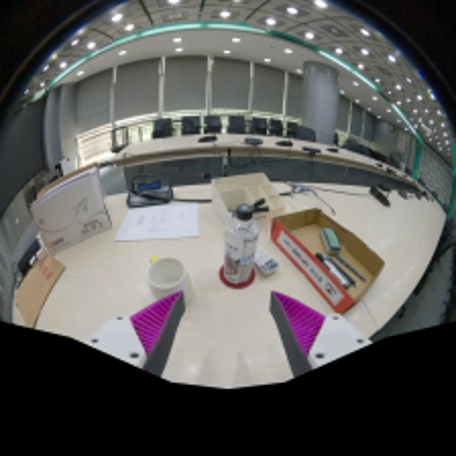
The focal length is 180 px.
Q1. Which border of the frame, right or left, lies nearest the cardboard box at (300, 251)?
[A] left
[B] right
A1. B

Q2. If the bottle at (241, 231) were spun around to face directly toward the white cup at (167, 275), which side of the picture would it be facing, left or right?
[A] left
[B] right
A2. A

